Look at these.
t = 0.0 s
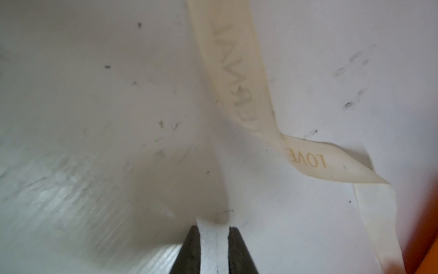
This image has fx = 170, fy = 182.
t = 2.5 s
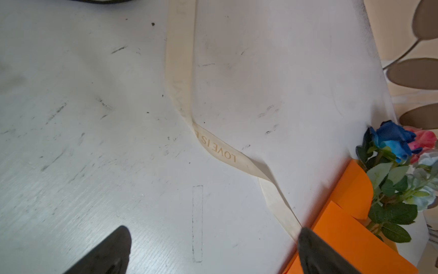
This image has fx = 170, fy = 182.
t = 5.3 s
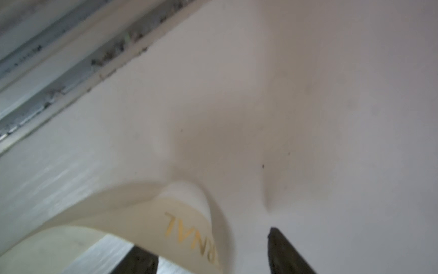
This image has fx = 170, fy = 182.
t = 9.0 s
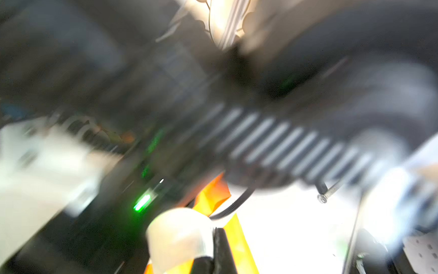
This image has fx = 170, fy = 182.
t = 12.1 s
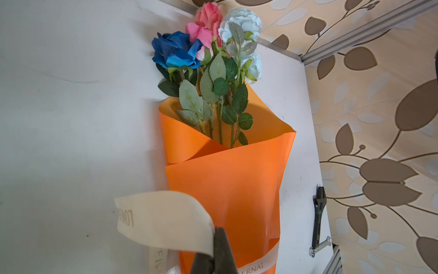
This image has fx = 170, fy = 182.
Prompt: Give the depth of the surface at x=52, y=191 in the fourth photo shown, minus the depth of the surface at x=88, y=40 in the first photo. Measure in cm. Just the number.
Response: 21.0

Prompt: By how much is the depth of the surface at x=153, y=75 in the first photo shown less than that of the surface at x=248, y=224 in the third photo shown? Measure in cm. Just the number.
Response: 3.4

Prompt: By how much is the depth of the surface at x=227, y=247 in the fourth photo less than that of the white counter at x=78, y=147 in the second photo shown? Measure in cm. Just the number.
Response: 6.2

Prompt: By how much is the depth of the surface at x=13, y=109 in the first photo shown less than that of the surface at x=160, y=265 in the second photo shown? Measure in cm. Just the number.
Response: 11.9

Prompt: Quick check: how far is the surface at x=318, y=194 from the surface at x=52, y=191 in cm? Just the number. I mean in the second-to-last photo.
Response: 59.9

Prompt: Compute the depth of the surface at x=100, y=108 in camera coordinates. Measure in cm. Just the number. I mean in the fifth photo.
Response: 21.6

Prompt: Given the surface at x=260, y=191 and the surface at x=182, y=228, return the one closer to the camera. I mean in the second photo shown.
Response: surface at x=182, y=228

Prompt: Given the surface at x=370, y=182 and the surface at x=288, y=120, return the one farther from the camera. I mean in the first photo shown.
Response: surface at x=370, y=182

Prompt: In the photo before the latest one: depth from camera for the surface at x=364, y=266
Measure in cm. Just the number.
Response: 37.3

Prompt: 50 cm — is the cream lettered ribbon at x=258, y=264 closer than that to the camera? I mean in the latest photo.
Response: Yes

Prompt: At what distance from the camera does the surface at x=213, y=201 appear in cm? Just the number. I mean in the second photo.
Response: 20.0

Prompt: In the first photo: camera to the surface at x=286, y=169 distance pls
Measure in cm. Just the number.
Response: 11.3

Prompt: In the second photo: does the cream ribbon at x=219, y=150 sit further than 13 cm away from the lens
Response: Yes

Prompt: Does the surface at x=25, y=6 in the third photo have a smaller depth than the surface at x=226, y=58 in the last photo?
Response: Yes

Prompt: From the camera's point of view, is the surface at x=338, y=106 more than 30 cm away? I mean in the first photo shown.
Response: No

